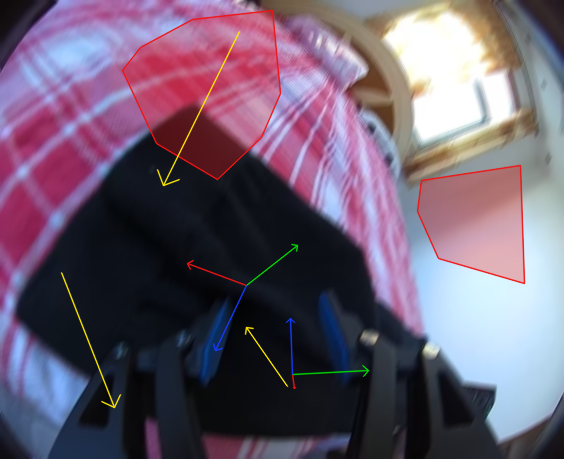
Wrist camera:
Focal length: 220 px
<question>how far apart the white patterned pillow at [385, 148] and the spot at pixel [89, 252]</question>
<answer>162.5 cm</answer>
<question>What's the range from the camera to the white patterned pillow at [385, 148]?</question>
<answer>134.0 cm</answer>
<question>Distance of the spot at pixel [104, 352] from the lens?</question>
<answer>5.8 cm</answer>
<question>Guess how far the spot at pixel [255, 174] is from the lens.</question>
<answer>14.9 cm</answer>
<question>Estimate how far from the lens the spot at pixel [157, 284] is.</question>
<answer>8.9 cm</answer>
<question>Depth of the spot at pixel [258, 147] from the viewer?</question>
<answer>20.6 cm</answer>
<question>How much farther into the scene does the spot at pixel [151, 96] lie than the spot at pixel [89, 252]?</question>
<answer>4.8 cm</answer>
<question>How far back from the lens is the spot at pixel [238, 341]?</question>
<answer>10.8 cm</answer>
